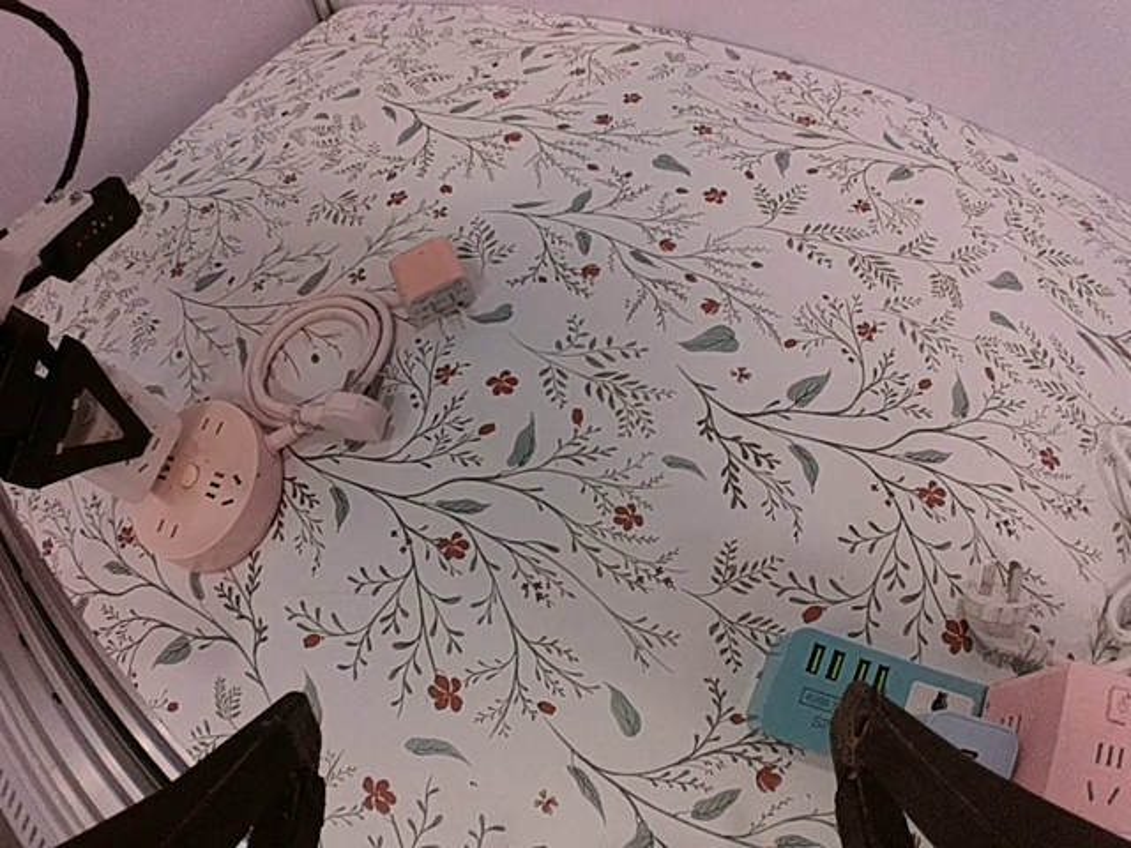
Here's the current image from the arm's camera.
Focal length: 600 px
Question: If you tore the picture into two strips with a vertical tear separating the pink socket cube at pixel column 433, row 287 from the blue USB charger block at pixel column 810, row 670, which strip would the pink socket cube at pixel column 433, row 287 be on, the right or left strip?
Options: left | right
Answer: left

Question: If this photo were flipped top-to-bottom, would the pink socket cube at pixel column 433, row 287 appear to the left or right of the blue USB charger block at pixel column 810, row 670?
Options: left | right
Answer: left

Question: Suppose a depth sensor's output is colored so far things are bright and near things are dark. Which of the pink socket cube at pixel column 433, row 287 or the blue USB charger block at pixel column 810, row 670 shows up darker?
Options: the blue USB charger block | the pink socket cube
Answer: the blue USB charger block

